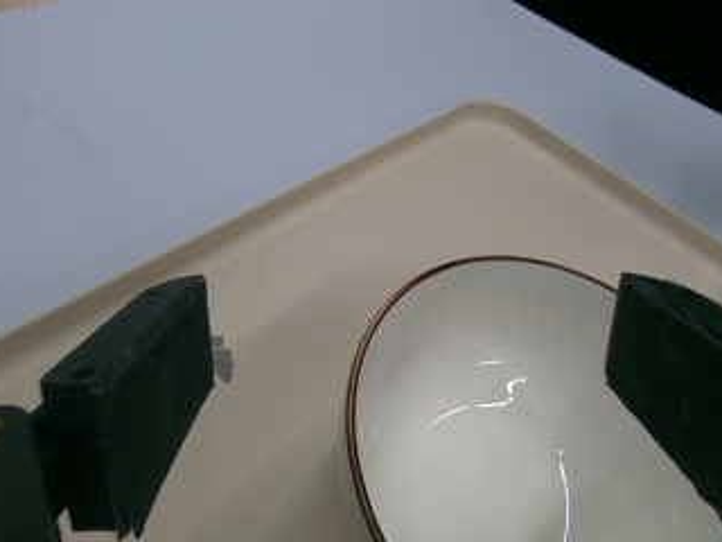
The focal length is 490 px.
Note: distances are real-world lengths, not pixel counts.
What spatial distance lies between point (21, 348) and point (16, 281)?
0.036 meters

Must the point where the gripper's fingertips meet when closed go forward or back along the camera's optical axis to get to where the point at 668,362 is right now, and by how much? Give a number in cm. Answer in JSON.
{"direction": "back", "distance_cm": 3.2}

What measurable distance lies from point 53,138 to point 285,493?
20.1 cm

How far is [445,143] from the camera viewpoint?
11.87 inches

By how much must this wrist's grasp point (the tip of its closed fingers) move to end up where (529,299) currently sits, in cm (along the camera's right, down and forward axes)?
(4.6, 0.2, 4.7)

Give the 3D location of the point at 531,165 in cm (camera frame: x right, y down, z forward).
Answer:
(10.7, -6.6, 30.7)

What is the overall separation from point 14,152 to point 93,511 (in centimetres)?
22.3

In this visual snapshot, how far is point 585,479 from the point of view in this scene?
170 mm

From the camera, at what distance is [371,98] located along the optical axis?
31.8cm

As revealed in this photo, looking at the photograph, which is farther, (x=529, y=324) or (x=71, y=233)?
(x=71, y=233)

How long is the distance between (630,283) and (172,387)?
0.082m

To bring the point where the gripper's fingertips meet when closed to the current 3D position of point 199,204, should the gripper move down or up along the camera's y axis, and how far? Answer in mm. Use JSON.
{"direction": "up", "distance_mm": 39}

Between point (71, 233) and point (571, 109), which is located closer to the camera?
point (71, 233)

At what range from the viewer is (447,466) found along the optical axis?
0.580 feet

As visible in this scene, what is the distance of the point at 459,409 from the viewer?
0.618 ft

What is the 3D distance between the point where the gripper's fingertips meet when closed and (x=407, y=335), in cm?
4.5

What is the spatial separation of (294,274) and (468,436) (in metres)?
0.097

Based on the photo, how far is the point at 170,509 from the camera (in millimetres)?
149

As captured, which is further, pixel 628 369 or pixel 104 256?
pixel 104 256

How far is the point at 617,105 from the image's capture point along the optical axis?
0.389 metres

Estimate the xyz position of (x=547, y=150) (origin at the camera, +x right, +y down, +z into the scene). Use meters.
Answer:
(0.120, -0.078, 0.317)

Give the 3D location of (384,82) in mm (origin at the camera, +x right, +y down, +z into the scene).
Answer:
(16, -129, 335)

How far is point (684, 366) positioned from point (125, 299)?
7.06 inches

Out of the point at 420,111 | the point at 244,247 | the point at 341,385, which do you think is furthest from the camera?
the point at 420,111

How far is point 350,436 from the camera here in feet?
0.358

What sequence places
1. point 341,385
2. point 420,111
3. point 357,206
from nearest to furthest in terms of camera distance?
point 341,385 < point 357,206 < point 420,111

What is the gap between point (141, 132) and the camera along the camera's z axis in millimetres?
253
